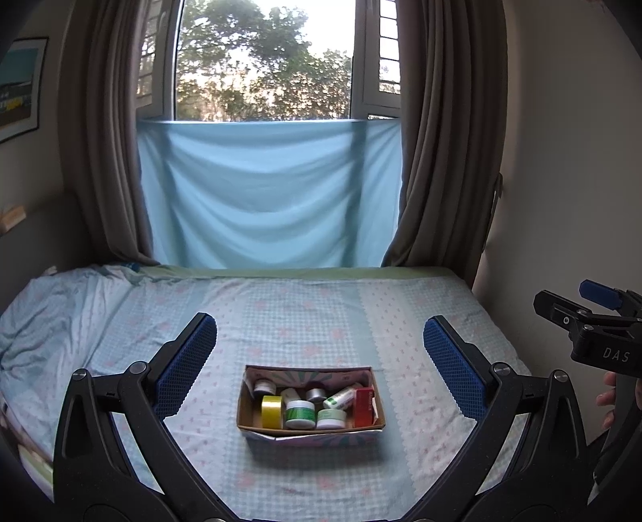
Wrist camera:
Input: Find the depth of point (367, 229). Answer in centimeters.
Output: 123.8 cm
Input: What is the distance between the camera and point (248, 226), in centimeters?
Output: 117.4 cm
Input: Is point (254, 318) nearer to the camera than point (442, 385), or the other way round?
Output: point (442, 385)
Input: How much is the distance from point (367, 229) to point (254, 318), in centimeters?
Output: 72.0 cm
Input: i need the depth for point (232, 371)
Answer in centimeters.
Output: 60.6 cm
